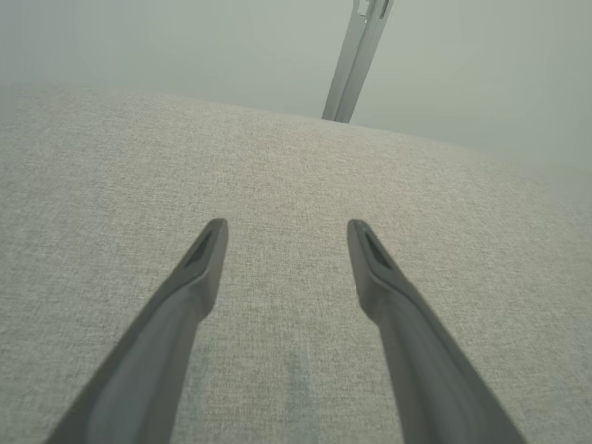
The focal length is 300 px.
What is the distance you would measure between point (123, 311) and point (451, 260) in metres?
0.220

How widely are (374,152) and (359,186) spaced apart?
0.274 ft

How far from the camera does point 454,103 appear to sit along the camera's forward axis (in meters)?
0.715

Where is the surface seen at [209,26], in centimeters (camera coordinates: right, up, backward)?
(-16.5, 37.7, -54.6)

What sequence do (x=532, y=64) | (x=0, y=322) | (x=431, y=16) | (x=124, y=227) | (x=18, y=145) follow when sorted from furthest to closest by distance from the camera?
(x=532, y=64) → (x=431, y=16) → (x=18, y=145) → (x=124, y=227) → (x=0, y=322)

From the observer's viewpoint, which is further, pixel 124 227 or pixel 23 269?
pixel 124 227

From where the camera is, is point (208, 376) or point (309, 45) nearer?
point (208, 376)

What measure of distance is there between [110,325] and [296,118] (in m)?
0.318

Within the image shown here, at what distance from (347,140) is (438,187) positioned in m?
0.111

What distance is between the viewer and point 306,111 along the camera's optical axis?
27.04 inches

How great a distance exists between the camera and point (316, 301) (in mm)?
180

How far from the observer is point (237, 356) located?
0.489 ft

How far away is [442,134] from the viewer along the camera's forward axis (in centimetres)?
76.6

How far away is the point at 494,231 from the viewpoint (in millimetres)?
269

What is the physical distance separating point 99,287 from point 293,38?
23.33 inches

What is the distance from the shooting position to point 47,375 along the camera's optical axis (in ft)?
0.404

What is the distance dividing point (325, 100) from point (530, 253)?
1.750ft

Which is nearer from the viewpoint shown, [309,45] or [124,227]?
[124,227]

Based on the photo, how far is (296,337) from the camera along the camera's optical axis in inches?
6.40

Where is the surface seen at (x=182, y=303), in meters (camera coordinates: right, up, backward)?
(-0.027, -0.020, -0.071)

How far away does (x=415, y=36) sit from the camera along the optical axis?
1.982ft

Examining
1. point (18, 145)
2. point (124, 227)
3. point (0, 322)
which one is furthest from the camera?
point (18, 145)

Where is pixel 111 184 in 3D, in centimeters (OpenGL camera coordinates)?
(-13.6, 2.8, -21.1)
